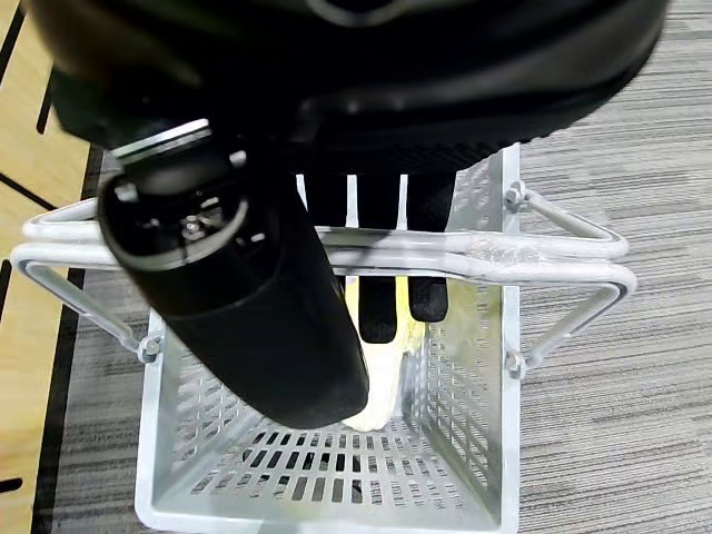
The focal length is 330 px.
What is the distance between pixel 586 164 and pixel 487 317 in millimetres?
726

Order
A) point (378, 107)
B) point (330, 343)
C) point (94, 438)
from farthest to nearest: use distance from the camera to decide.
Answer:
point (94, 438) > point (330, 343) > point (378, 107)

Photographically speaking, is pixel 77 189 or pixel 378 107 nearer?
pixel 378 107

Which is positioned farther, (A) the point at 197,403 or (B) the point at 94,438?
(B) the point at 94,438

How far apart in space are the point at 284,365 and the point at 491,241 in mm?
72

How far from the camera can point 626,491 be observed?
54.3 centimetres

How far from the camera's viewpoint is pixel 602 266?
112 millimetres

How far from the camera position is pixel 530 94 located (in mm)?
51

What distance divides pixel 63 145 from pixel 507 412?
2.749 feet

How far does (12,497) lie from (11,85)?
630 mm

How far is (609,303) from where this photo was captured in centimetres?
14.4

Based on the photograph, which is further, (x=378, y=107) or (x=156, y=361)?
(x=156, y=361)

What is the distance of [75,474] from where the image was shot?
0.560 m

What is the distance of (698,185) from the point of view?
0.745 m

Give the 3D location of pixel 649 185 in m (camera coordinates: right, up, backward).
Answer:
(0.655, 0.203, -0.747)

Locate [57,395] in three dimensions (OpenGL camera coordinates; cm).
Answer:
(-51.6, -20.7, -58.1)

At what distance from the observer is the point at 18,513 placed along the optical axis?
1.507ft

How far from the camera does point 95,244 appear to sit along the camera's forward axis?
5.07 inches

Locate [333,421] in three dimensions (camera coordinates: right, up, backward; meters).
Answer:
(-0.006, -0.041, -0.096)

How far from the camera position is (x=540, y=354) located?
0.220m

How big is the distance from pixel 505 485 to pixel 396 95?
27.5cm

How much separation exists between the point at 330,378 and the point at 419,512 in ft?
0.796

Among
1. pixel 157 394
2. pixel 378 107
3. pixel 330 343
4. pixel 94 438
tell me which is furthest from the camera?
pixel 94 438
